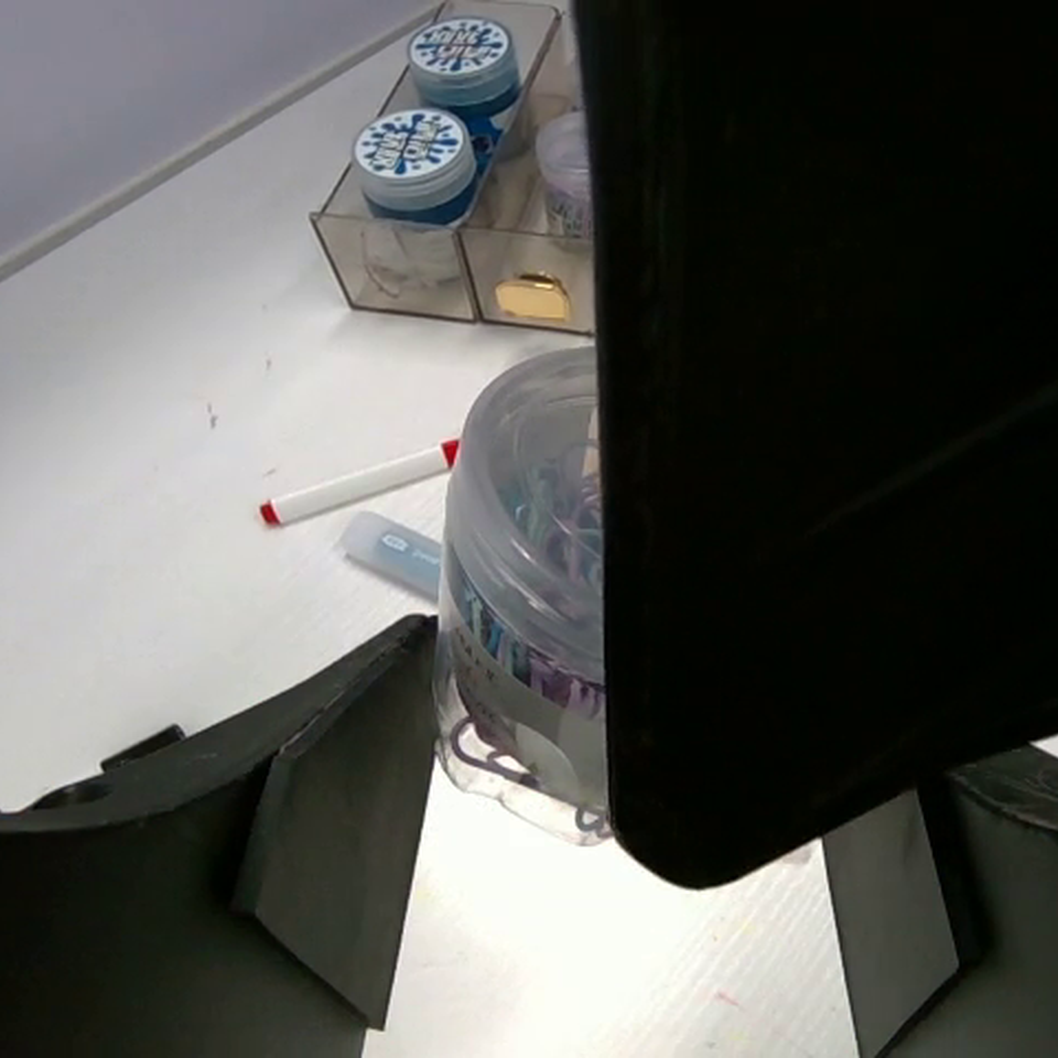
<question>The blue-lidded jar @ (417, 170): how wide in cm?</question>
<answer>6.2 centimeters</answer>
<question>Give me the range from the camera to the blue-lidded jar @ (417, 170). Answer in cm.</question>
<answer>44.5 centimeters</answer>
